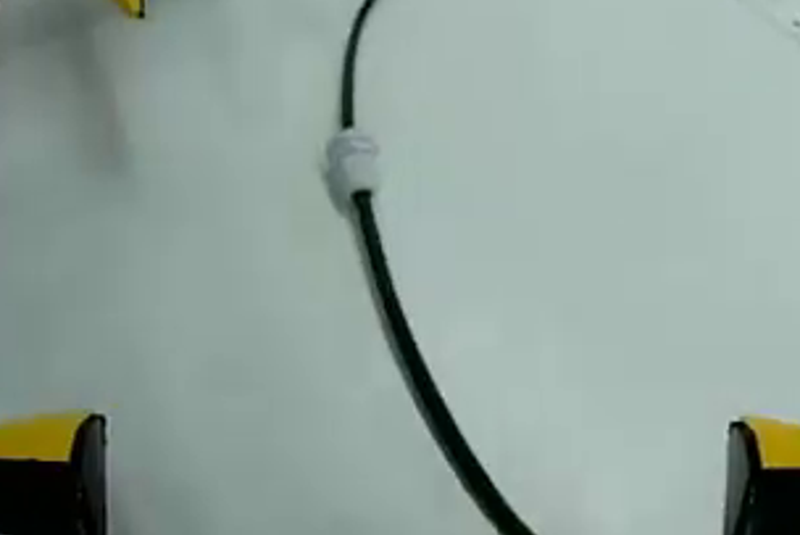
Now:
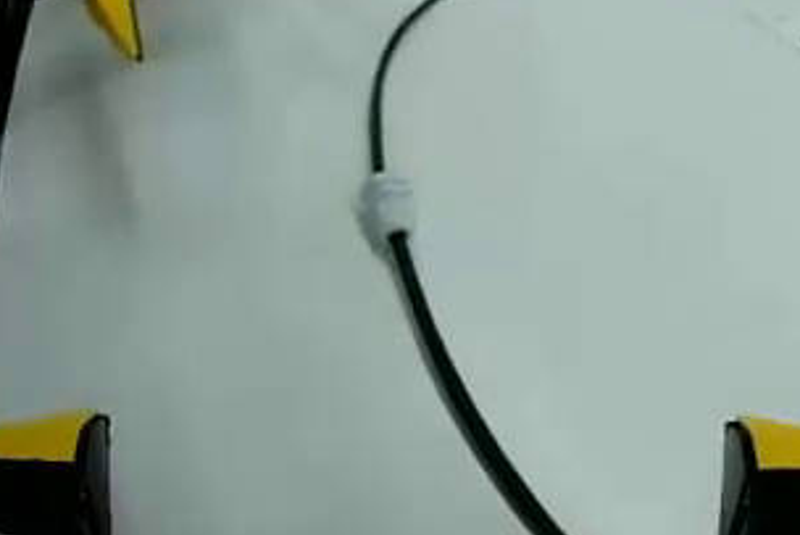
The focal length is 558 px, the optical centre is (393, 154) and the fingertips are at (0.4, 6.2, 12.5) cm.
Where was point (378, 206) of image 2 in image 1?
[343, 164]
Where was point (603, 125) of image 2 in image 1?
[588, 90]
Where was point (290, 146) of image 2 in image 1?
[266, 98]
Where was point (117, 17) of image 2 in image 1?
out of view
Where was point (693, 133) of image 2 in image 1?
[680, 105]
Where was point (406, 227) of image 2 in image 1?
[371, 186]
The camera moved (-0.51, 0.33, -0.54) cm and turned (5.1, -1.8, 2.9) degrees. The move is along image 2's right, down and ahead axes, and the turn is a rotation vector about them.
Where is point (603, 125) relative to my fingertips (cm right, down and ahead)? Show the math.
In image 1: (588, 90)
Lens distortion: small
Corrected for the turn = (588, 90) rotated by (-5.1, 1.8, -2.9) degrees = (604, 129)
Parallax in y = 129 - 125 = 4 px, too small to triangulate
Depth by eye ≈ 29.8 cm
Right of the camera ≈ 11.8 cm
Down from the camera ≈ -1.6 cm
From the fingertips = (right, down, depth) - fingertips = (11.8, -1.6, 29.8) - (0.4, 6.2, 12.5) = (11.4, -7.8, 17.3) cm
Would closing now pinch that exact spot? no
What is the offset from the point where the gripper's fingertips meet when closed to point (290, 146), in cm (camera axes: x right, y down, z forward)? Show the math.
In image 1: (266, 98)
Lens distortion: too large to triangulate
Depth by eye ≈ 29.8 cm
Right of the camera = (x - centre x) × depth / focal length = (290 - 393) × 29.8 / 558 = -5.5 cm
Down from the camera = (y - centre y) × depth / focal length = (146 - 154) × 29.8 / 558 = -0.4 cm
From the fingertips = (right, down, depth) - fingertips = (-5.5, -0.4, 29.8) - (0.4, 6.2, 12.5) = (-5.9, -6.6, 17.3) cm
Would closing now pinch that exact spot? no
